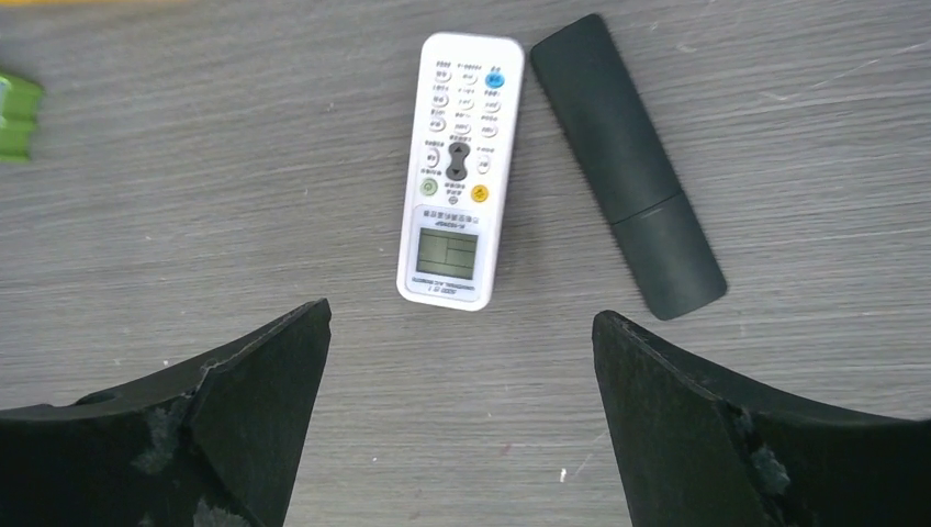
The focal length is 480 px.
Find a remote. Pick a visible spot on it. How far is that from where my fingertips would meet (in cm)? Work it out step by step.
Where the fingertips would meet: at (458, 319), depth ≈ 14.9 cm
Remote: at (470, 79), depth ≈ 22.2 cm
Forward = object depth - fingertip depth = 22.2 - 14.9 = 7.3 cm
Right of the fingertips ≈ 0.4 cm
Down from the fingertips ≈ -10.4 cm
Total distance = sqrt(forward^2 + right^2 + down^2) = sqrt(7.3^2 + 0.4^2 + (-10.4)^2) = 12.7 cm
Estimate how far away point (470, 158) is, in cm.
22.7
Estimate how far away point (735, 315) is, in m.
0.243
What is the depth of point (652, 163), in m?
0.226
